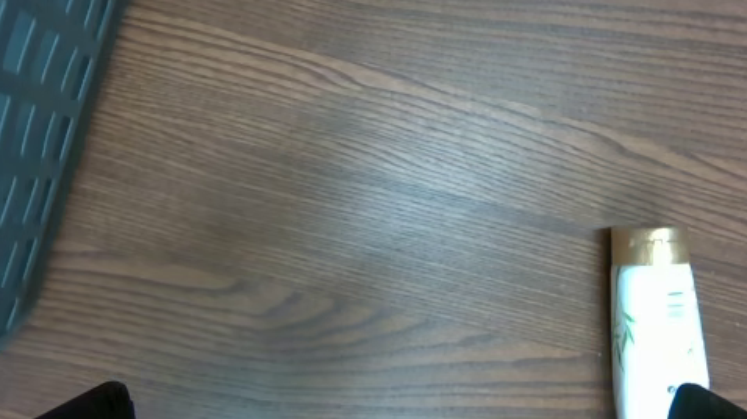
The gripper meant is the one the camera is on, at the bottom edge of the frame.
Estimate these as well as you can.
The gripper's remaining advance to be level with the white tube is 190 mm.
The gripper's remaining advance to be level with the grey plastic basket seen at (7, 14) is 148 mm.
To aim the arm at the grey plastic basket, jog it 154 mm to the left and 62 mm up.
To line the gripper up with the white tube, it needs to move 175 mm to the right.
